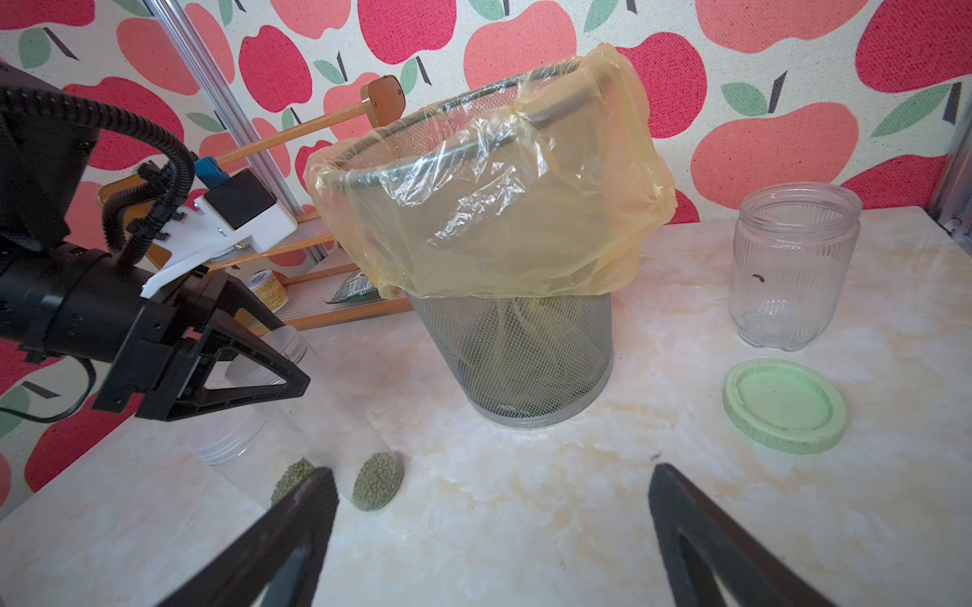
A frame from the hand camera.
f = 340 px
To centre the jar at 798,226 in a zoomed-in view, which direction should the view window pan, left or right? Right
If the gripper sweeps from the far left of the camera view to the far right, does it pass the pale green round lid at 784,405 after or before passing its current position? After
